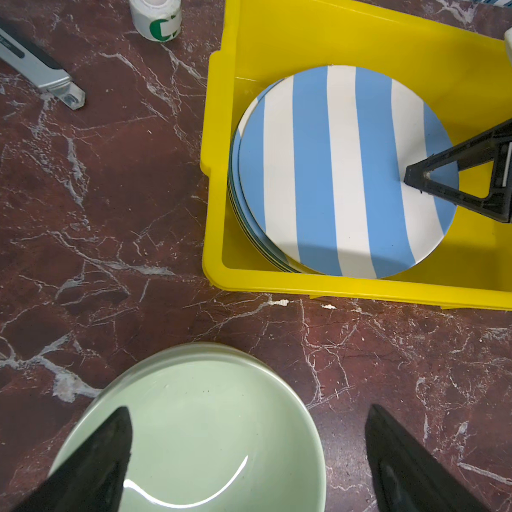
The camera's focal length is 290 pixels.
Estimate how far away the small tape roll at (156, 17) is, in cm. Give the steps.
Real size: about 5.0 cm
Edges: (133, 21), (181, 21)
Apparent size = 181 - 133 = 48 px
Depth = focal length * real size / apparent size = 290 * 5.0 / 48 = 30.2 cm
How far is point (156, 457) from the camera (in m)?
0.205
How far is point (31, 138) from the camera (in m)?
0.276
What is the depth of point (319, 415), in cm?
27.8
